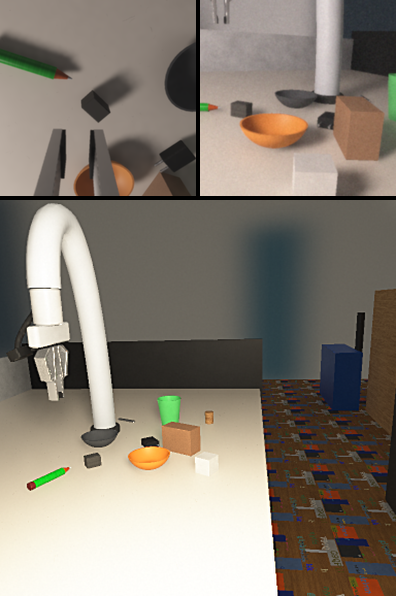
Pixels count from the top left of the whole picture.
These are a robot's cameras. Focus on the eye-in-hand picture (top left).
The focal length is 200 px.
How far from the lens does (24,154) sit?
1.071 ft

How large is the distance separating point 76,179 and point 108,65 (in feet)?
0.621

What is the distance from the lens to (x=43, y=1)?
0.770 ft

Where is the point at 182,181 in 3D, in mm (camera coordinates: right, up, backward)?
(152, -152, -374)

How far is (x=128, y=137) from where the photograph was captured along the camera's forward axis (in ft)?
1.097

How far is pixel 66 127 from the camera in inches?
12.33

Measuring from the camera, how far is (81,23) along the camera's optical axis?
0.822 ft

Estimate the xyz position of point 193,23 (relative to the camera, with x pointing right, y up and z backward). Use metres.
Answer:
(0.125, 0.098, -0.268)

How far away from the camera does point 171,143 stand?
348 millimetres

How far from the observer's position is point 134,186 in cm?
38.3

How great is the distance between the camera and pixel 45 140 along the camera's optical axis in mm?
319

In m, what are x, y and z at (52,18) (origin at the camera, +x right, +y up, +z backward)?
(-0.058, 0.101, -0.244)

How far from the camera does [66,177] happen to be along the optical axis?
0.356 m
